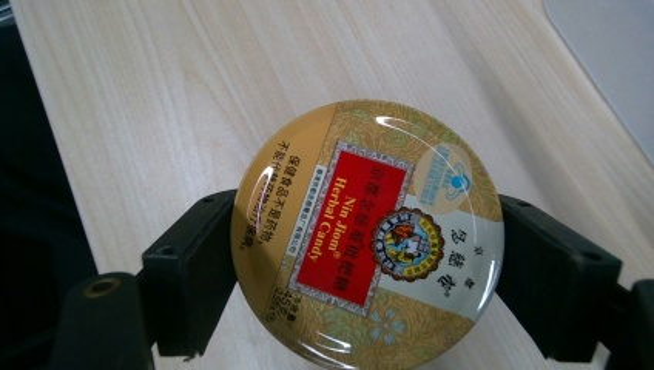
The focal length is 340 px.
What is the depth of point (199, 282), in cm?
6.6
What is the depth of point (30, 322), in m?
0.201
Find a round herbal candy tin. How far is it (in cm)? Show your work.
Position in the image: (369, 228)
Opposite edges: (232, 234), (502, 234)
Size in the image = 502 - 232 = 270 px
Real size ≈ 5.9 cm
Distance = focal length · real size / size in the image = 340 · 5.9 / 270 = 7.4 cm
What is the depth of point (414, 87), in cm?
15.0
